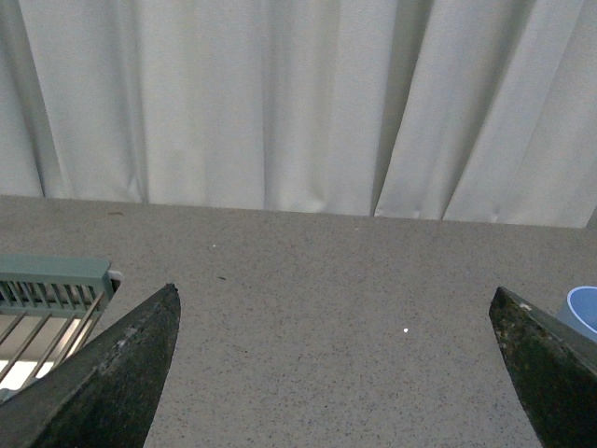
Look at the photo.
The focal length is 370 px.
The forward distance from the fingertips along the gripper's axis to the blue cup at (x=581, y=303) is 8.3 in.
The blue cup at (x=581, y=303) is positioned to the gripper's right.
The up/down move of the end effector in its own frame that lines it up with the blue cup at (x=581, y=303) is 7.4 in down.
